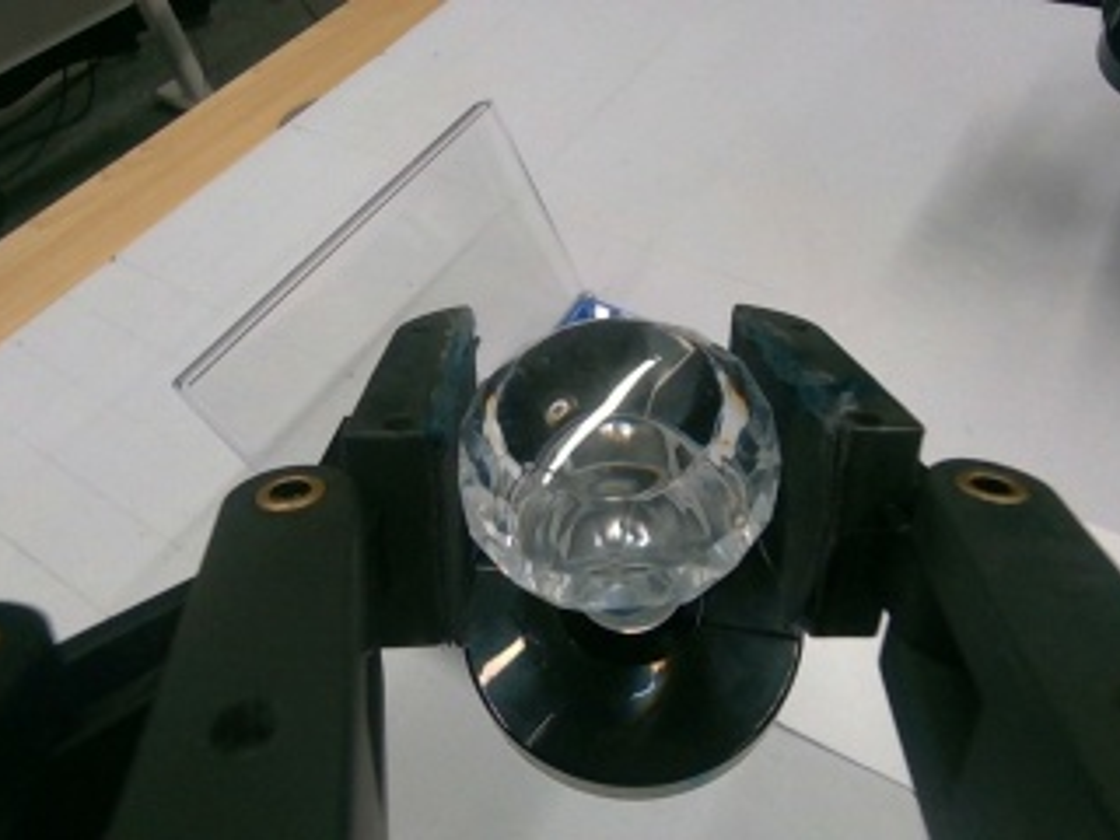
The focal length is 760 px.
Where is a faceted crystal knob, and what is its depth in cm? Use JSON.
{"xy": [617, 428], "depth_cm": 9.7}
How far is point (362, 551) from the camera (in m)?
0.07
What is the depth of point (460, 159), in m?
0.24
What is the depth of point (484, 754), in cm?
21.8
